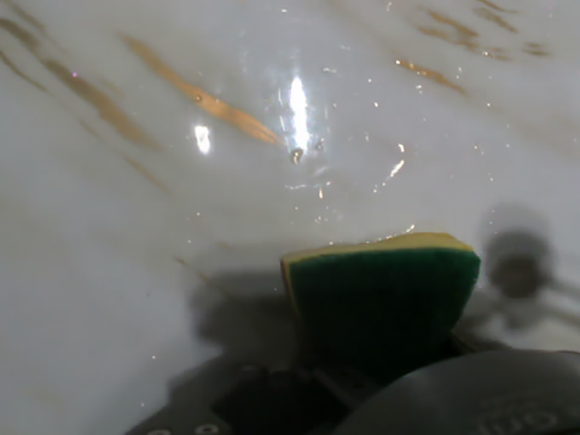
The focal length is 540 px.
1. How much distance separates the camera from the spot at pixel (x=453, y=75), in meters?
0.211 m
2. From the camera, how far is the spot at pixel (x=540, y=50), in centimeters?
21.3 cm
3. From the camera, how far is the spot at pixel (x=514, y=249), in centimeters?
21.4 cm
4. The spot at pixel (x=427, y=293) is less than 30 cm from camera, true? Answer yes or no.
Yes
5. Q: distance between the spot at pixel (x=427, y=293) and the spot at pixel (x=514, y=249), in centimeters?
7.7 cm
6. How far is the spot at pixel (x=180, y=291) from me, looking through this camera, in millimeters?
208 mm
